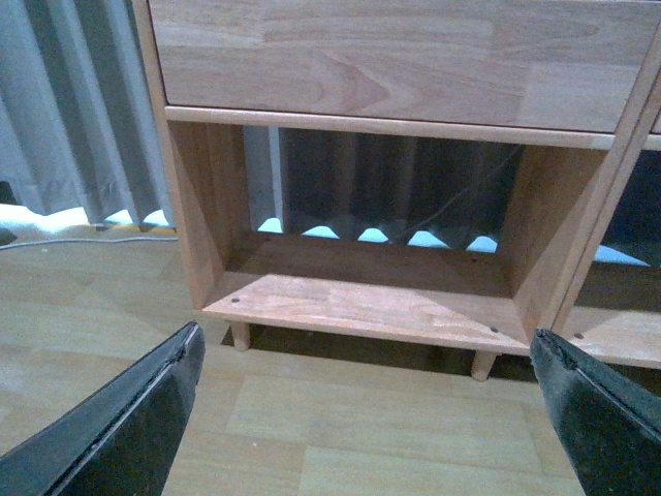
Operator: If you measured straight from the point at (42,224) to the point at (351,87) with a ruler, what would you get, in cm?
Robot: 112.6 centimetres
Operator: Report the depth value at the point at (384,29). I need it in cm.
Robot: 43.0 centimetres
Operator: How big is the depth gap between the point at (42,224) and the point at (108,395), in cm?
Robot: 111.2 centimetres
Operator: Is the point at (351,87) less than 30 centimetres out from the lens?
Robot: no
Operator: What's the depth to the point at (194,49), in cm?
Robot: 47.1 centimetres
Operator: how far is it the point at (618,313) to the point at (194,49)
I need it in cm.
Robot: 77.2 centimetres
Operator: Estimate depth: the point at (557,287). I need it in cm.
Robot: 58.6 centimetres
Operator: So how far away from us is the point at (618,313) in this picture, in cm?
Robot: 70.5 centimetres
